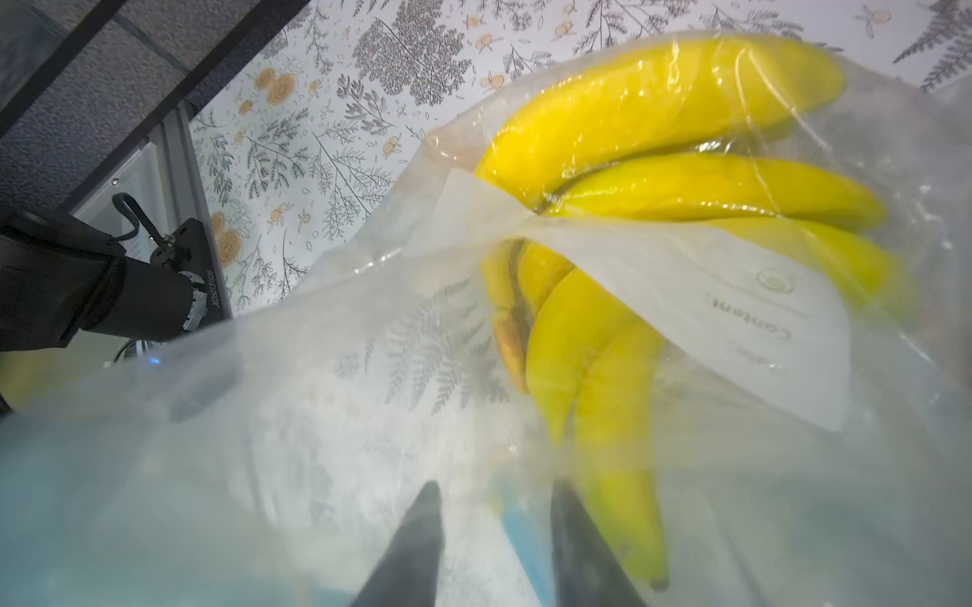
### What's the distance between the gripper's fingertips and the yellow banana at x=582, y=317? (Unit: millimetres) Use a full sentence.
Right now, the yellow banana at x=582, y=317 is 91 millimetres from the gripper tips.

